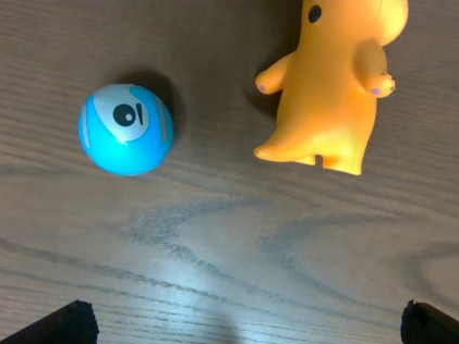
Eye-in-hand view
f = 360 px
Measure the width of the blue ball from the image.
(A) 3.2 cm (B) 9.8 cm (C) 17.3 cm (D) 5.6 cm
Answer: D
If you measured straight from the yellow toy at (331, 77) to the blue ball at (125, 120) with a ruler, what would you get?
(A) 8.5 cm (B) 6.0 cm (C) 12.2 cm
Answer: C
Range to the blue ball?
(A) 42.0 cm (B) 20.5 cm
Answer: B
